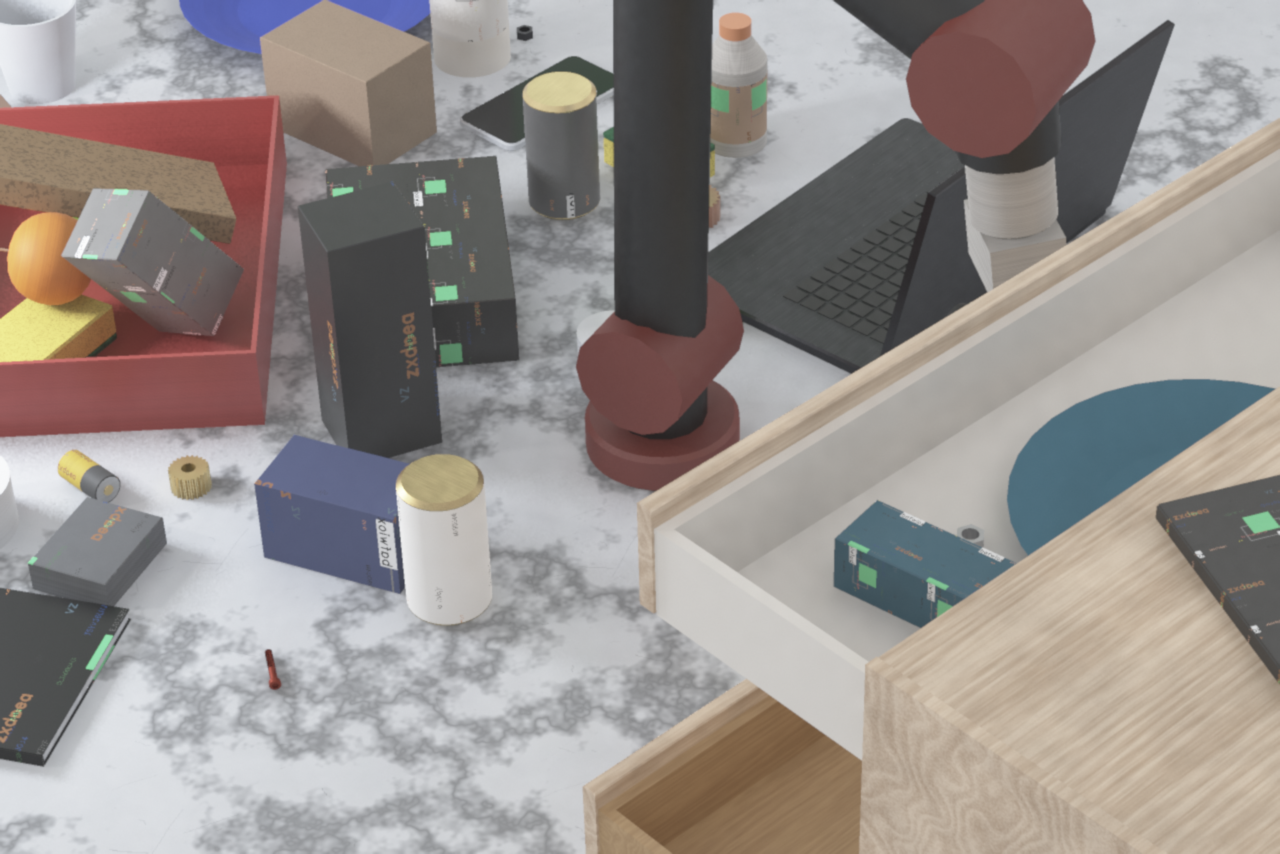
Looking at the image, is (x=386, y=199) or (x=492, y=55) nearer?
(x=386, y=199)

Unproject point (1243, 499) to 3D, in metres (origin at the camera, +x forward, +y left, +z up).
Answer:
(1.639, -0.333, -0.040)

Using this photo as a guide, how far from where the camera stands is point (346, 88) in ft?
8.972

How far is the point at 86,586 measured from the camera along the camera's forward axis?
7.507ft

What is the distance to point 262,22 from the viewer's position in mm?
2990

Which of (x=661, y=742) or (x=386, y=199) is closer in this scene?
(x=661, y=742)

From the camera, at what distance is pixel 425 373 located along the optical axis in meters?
2.401

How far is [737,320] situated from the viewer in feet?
7.827

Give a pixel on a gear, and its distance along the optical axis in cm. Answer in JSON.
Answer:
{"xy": [189, 477], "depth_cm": 239.0}

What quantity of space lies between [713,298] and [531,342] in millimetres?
245

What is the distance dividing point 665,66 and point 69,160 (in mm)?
673

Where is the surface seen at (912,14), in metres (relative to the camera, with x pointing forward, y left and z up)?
(2.028, -0.186, 0.282)

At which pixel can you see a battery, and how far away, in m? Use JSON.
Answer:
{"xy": [88, 476], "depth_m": 2.389}

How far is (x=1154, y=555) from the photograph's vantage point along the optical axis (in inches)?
63.72

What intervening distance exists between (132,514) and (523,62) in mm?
777

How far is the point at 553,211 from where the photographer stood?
8.844 feet

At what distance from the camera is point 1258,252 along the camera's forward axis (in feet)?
6.541

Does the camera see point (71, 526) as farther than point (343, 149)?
No

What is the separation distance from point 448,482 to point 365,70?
640 millimetres
